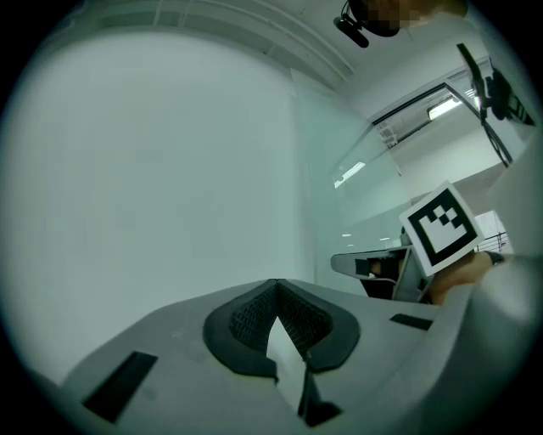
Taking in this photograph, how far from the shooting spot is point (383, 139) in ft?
2.670

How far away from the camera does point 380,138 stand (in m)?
0.839
